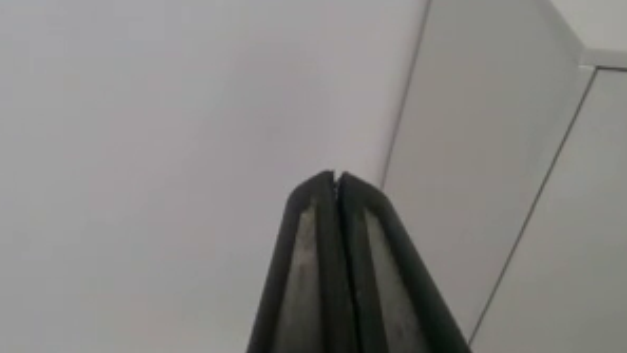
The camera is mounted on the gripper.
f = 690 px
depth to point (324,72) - 70.6cm
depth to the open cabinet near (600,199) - 42.6cm
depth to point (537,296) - 47.5cm
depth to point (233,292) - 90.7cm
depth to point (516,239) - 44.5cm
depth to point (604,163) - 40.9cm
